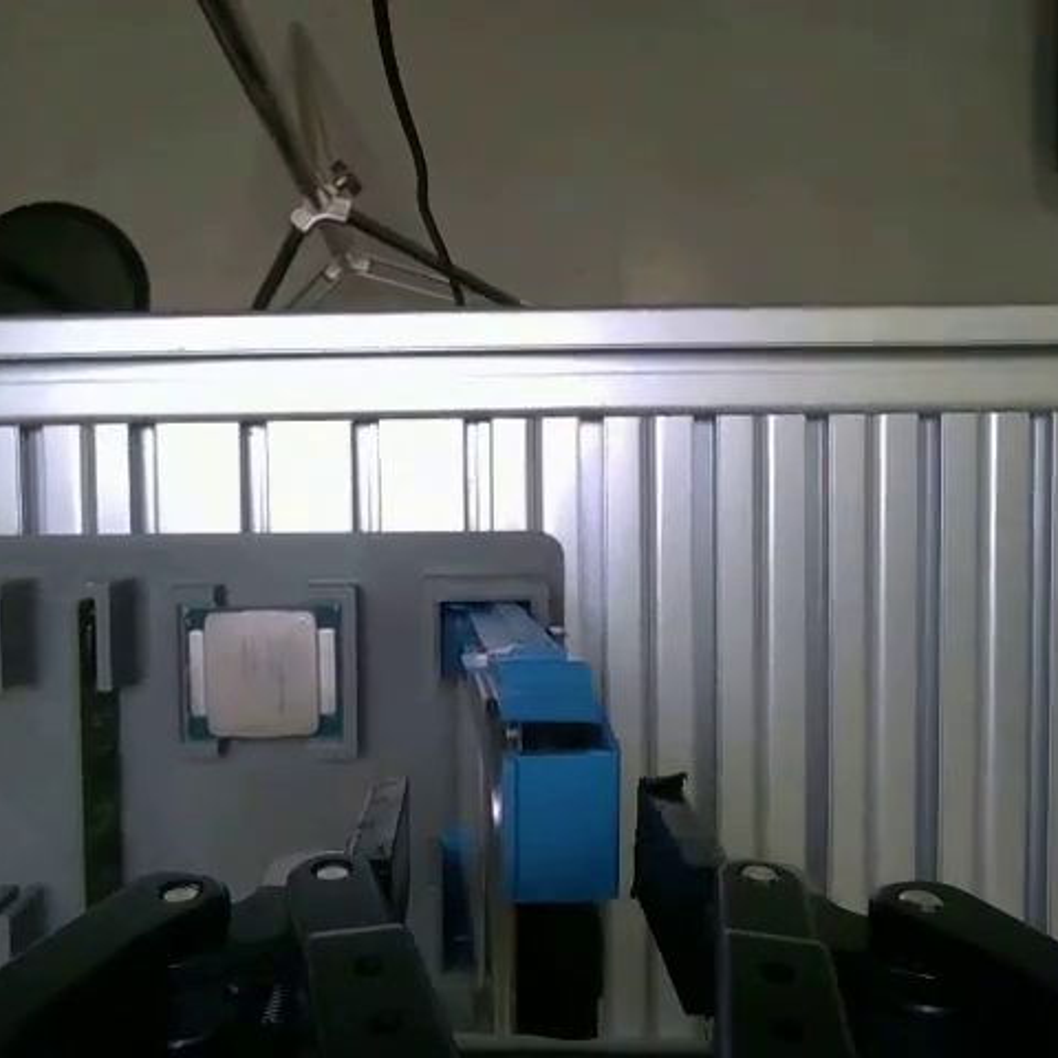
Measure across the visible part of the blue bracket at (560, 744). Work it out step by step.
Real size ≈ 2.2 cm
Endpoints: (499, 760), (612, 731)
Size in pixels = √((612 - 499)² + (760 - 731)²) = 117 px
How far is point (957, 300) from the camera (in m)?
1.106
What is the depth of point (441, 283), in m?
1.039
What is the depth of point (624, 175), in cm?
110.1
